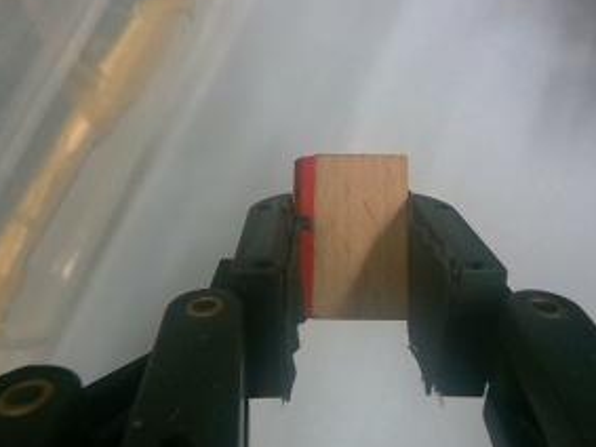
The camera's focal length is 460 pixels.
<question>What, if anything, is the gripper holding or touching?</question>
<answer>The gripper has a wooden block with a red side between its two fingers.</answer>
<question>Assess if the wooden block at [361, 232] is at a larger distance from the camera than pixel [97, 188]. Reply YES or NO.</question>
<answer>NO</answer>
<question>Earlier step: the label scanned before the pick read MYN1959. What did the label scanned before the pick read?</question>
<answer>The label read MYN1959.</answer>
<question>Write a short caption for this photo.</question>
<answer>A dark robotic gripper holds a wooden block with a red side above a pale surface.</answer>
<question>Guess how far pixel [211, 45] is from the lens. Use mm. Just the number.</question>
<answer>285</answer>
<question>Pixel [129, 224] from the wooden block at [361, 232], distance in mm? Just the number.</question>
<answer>198</answer>
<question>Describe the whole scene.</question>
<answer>Two dark gripper fingers reach in from the bottom of the view, with a light wooden block with a red side between them. The surface behind is plain and whitish. At the upper left is a blurry, clear plastic-looking object with a yellowish-tan strip visible in it.</answer>
